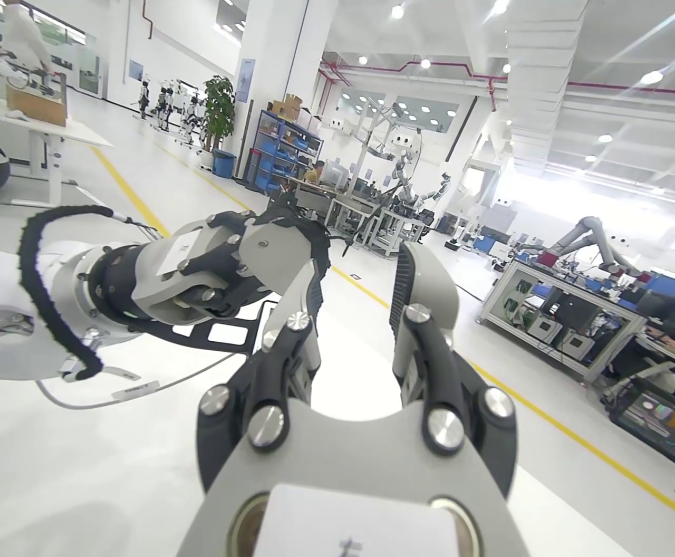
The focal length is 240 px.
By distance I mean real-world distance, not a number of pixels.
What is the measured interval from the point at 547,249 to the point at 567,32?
274.1cm

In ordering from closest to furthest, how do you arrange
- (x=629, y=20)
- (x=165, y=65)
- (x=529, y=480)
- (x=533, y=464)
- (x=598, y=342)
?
(x=529, y=480) → (x=533, y=464) → (x=598, y=342) → (x=629, y=20) → (x=165, y=65)

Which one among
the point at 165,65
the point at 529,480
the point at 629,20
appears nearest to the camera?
the point at 529,480

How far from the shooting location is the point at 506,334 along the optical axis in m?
3.034

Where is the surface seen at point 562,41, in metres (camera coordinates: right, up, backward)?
(2.682, 2.859, -3.067)

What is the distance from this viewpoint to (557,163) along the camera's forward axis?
18.548 ft

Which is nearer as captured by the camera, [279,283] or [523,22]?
[279,283]

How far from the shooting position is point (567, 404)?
2071 millimetres

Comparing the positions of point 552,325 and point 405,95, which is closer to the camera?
point 552,325

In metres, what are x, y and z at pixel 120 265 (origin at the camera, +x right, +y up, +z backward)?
(-0.161, -0.003, -0.160)

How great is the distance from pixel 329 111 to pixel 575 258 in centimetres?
686.1

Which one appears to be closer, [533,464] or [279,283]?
[279,283]

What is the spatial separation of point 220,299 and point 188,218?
311.9 cm

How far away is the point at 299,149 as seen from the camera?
197.93 inches

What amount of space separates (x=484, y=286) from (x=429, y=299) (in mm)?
5156

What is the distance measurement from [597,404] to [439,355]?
3444 mm

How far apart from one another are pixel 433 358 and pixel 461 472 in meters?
0.026

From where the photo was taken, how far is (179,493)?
0.286 m

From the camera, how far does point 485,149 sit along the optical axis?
6.109 m

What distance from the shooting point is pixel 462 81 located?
5144 millimetres

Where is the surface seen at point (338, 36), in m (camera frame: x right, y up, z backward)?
(-0.462, 5.276, -5.539)

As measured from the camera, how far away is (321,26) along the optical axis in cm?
454.1

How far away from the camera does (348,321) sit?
207.7 centimetres
